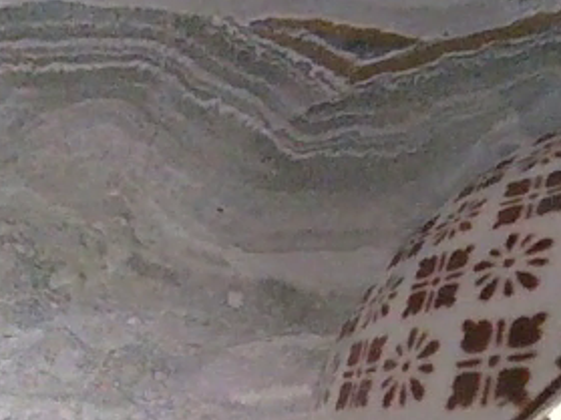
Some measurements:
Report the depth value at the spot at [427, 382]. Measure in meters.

0.063

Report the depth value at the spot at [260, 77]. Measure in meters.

0.100

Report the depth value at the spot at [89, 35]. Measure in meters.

0.091

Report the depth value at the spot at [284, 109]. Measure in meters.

0.103

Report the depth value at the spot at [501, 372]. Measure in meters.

0.057

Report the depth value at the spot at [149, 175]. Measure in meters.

0.101

